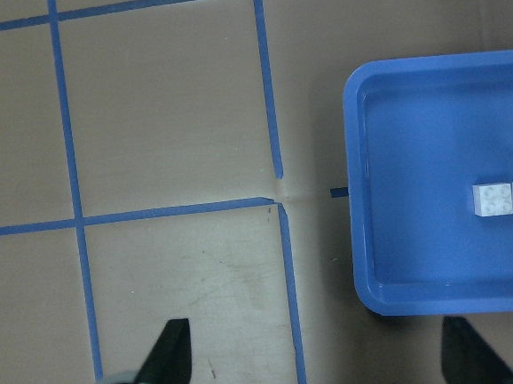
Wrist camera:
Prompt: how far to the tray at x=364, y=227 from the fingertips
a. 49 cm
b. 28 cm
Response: b

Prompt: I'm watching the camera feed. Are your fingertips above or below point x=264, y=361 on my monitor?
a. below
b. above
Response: b

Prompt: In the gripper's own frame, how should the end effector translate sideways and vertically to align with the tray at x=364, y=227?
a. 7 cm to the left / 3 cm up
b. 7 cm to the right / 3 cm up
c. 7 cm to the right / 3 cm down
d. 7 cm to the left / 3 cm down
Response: c

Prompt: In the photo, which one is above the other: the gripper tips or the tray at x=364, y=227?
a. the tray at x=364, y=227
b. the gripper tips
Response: a

